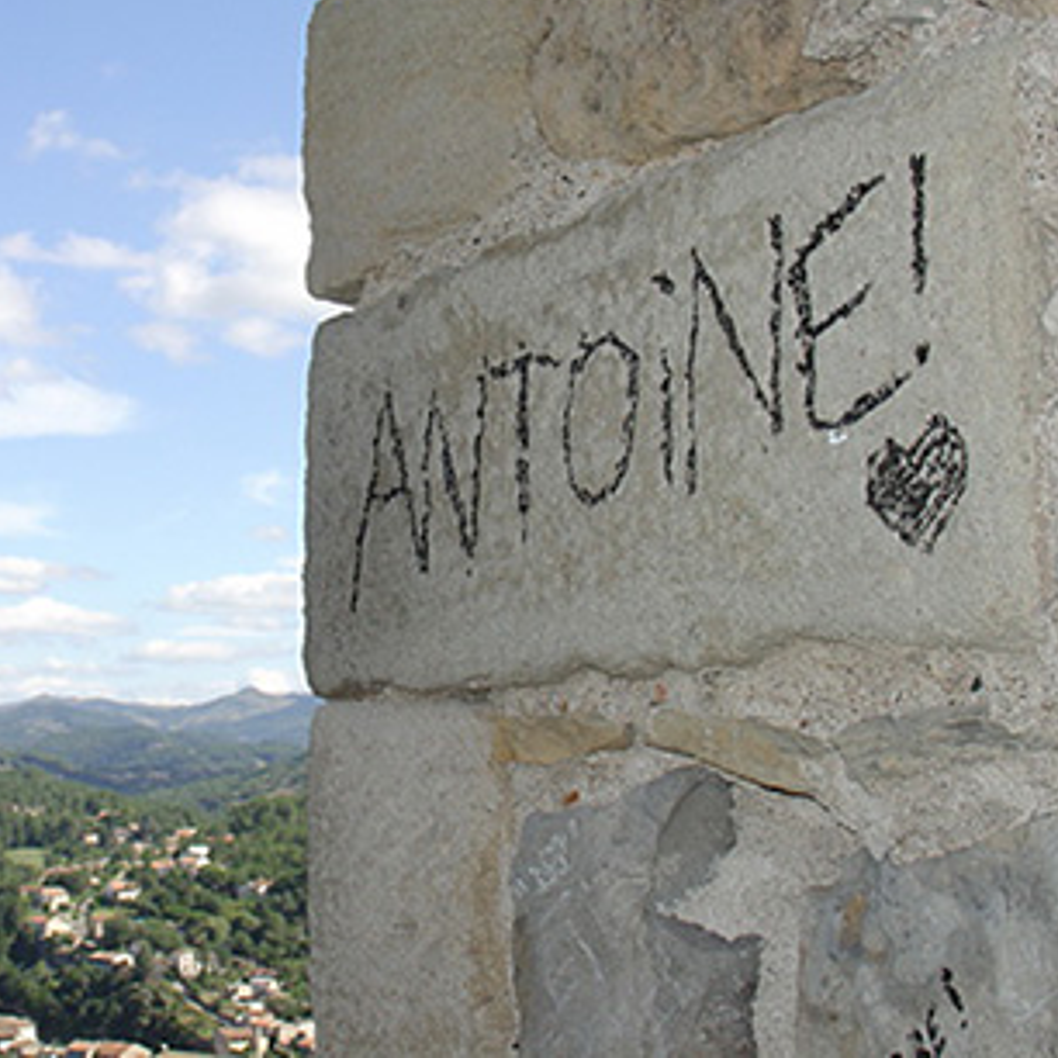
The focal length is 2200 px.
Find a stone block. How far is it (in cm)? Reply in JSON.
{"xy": [700, 416], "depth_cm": 115.6}
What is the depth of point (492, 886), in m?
1.311
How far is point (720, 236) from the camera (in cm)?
116.2
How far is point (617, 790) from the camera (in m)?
1.250
